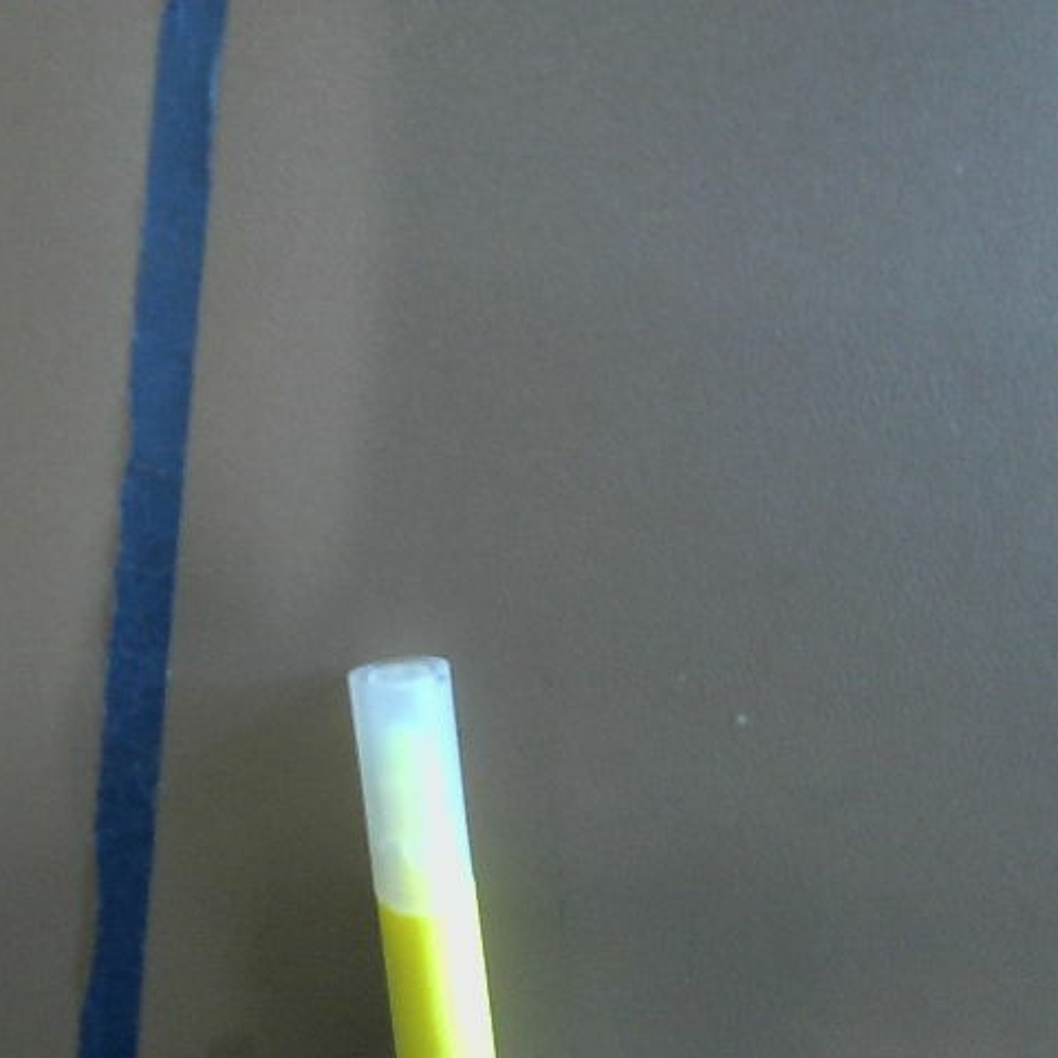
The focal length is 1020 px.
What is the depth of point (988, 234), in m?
0.154
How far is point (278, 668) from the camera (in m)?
0.165
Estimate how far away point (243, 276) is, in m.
0.158
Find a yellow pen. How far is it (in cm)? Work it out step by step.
Position in the image: (404, 706)
Endpoints: (372, 866), (469, 855)
Size in the image = √((469 - 372)² + (866 - 855)²) = 98 px
Real size ≈ 1.5 cm
Distance from the camera = focal length · real size / size in the image = 1020 · 1.5 / 98 = 15.6 cm
